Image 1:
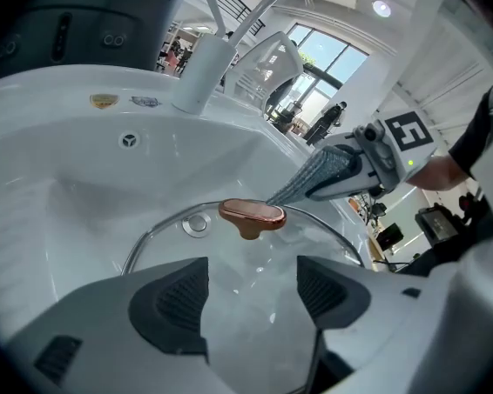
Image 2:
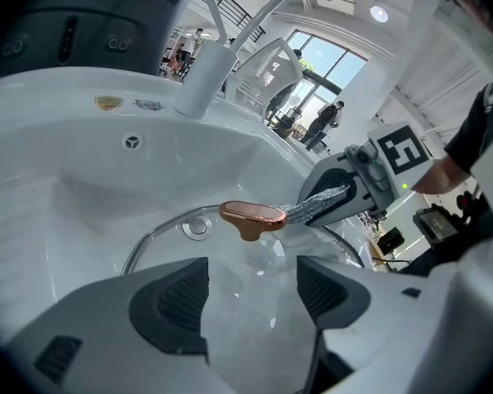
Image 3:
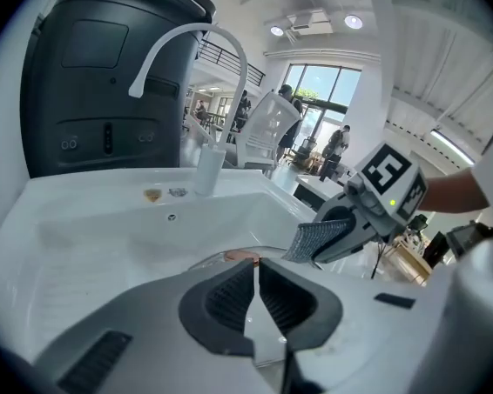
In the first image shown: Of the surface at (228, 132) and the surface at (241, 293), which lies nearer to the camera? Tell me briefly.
The closer one is the surface at (241, 293).

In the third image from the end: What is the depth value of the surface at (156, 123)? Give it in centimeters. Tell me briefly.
I'd say 13.7 cm.

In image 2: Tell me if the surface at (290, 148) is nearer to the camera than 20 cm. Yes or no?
no

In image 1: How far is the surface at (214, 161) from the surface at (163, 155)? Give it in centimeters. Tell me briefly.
I'd say 10.9 cm.

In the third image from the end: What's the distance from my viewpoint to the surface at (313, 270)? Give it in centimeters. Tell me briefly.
Close to 6.5 cm.

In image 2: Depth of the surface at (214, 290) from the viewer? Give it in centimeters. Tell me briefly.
Close to 18.8 cm.

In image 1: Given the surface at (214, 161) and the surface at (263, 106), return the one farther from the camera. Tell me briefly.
Looks like the surface at (263, 106).

